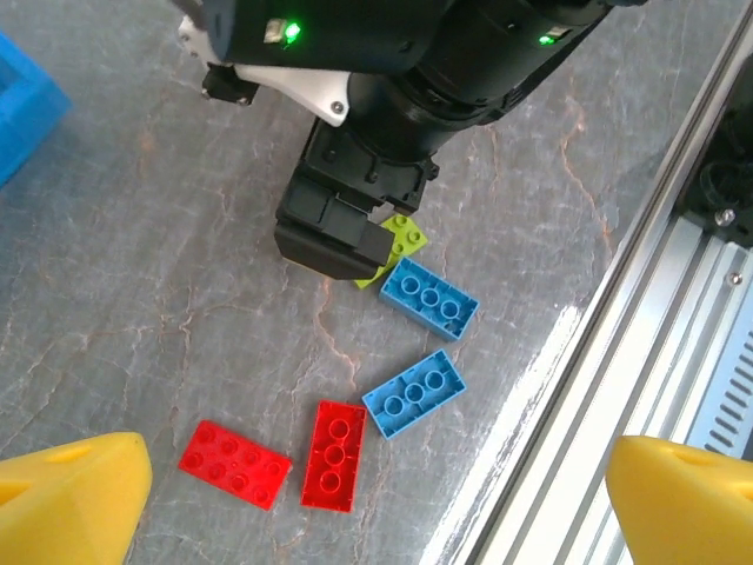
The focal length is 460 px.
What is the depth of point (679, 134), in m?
0.404
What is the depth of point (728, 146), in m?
0.384
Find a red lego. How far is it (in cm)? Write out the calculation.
Location: (220, 458)
Edges: (189, 443), (281, 486)
Size in pixels = √((281 − 189)² + (486 − 443)²) = 102 px
Physical size ≈ 6.4 cm
Depth = focal length × physical size ÷ size in pixels = 460 × 6.4 ÷ 102 = 28.9 cm
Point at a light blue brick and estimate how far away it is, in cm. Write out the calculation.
Location: (408, 397)
Edges: (374, 418), (455, 368)
Size in pixels = √((455 − 374)² + (418 − 368)²) = 95 px
Physical size ≈ 6.4 cm
Depth = focal length × physical size ÷ size in pixels = 460 × 6.4 ÷ 95 = 31.0 cm
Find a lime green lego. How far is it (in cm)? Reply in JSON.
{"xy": [408, 236], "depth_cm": 34.4}
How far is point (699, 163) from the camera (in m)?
0.394
